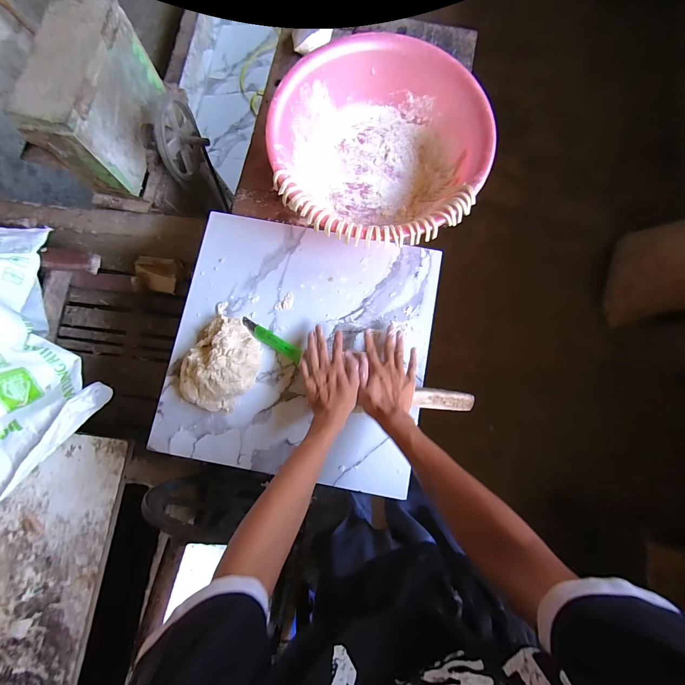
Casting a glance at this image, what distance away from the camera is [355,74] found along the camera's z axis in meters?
0.639

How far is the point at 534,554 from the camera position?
30.9 cm

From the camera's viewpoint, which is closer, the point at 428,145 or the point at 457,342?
the point at 428,145

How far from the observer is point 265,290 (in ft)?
2.064

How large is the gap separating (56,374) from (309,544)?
0.751 meters

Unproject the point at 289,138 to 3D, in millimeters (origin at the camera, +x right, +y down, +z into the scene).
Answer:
(-105, -406, 614)

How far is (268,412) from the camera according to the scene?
591mm

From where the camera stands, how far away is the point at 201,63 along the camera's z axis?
5.460ft

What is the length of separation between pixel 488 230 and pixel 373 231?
1.309 metres

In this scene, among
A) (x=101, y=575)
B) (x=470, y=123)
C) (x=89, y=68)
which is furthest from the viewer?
(x=101, y=575)

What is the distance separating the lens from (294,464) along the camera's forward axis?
422 millimetres

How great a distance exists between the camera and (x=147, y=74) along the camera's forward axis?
2.736ft

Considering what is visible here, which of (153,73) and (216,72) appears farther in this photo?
(216,72)

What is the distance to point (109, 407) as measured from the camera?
0.873m

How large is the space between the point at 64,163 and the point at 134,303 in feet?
1.311

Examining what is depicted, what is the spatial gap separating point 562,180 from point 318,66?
1.671 metres

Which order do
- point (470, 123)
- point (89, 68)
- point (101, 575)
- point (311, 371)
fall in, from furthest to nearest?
1. point (101, 575)
2. point (89, 68)
3. point (470, 123)
4. point (311, 371)

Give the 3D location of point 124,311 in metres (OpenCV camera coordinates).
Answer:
(-0.738, -0.104, 1.043)

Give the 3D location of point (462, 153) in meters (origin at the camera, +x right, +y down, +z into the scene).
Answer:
(0.243, -0.384, 0.625)

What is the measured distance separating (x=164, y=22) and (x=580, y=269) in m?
2.794

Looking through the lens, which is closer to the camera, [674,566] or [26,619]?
[26,619]

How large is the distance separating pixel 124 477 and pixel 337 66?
1.062 m

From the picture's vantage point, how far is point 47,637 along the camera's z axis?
69.7 cm
